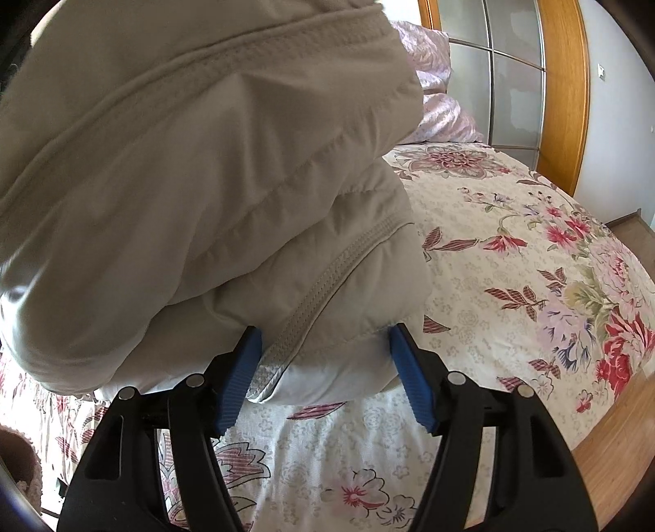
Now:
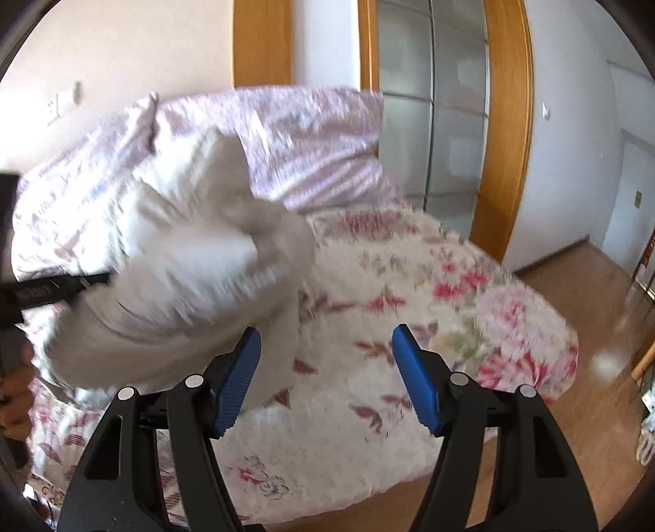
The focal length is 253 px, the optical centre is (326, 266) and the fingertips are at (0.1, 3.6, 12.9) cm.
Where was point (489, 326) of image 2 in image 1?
[605, 280]
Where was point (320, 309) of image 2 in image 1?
[434, 247]
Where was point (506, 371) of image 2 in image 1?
[626, 333]
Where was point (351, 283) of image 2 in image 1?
[462, 219]
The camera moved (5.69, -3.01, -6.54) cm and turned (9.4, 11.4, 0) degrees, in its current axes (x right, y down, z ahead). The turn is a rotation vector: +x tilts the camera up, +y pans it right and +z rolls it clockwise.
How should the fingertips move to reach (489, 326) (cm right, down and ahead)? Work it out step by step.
In image 1: (605, 280)
Lens distortion: too large to triangulate
Depth by eye ≈ 24.1 cm
Right of the camera ≈ 18.8 cm
Down from the camera ≈ 6.9 cm
From the fingertips = (right, down, depth) − fingertips = (18.8, 6.9, 24.1) − (0.1, 3.6, 12.9) = (18.7, 3.3, 11.2) cm
Between the fingers? no
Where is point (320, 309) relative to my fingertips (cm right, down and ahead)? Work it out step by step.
In image 1: (434, 247)
Lens distortion: too large to triangulate
Depth by eye ≈ 28.0 cm
Right of the camera = (x − centre x) × depth ÷ focal length = (320 − 326) × 28.0 ÷ 253 = -0.7 cm
Down from the camera = (y − centre y) × depth ÷ focal length = (309 − 266) × 28.0 ÷ 253 = 4.8 cm
From the fingertips = (right, down, depth) − fingertips = (-0.7, 4.8, 28.0) − (0.1, 3.6, 12.9) = (-0.8, 1.2, 15.1) cm
Between the fingers? no
